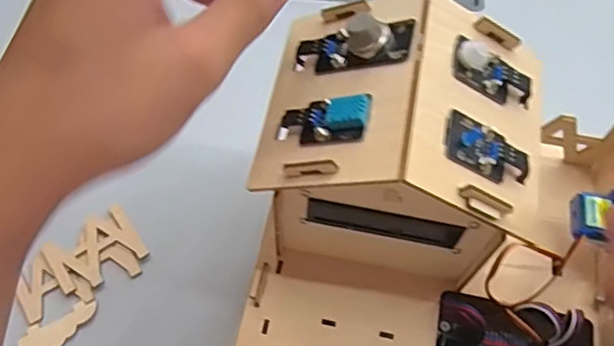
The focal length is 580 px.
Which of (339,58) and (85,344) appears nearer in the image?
(339,58)

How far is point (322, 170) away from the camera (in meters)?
0.239

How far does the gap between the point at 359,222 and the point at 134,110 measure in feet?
0.408

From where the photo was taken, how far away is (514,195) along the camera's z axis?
0.253 metres

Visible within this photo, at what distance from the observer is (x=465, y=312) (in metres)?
0.304

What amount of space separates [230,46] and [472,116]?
0.107 m

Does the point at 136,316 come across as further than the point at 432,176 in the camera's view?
Yes

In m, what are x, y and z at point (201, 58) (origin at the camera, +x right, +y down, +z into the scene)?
(-0.038, -0.041, 0.205)

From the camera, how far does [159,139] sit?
208mm

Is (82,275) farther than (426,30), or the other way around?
(82,275)

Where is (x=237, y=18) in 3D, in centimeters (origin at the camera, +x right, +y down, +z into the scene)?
(-2.6, -5.8, 21.7)

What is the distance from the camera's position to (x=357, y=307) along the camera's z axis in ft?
1.022

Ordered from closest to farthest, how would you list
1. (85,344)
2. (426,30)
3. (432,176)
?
1. (432,176)
2. (426,30)
3. (85,344)

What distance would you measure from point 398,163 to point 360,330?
0.118 metres

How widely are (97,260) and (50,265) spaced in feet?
0.101

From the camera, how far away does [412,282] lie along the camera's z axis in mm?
322

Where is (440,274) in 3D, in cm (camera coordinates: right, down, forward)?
(7.2, 5.5, 31.6)

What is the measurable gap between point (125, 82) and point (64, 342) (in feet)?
0.749

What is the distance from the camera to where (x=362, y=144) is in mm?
238

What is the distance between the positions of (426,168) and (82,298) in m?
0.245

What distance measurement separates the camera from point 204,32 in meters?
0.207

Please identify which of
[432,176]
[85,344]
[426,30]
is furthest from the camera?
[85,344]

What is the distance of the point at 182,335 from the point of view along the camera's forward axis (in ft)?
1.164
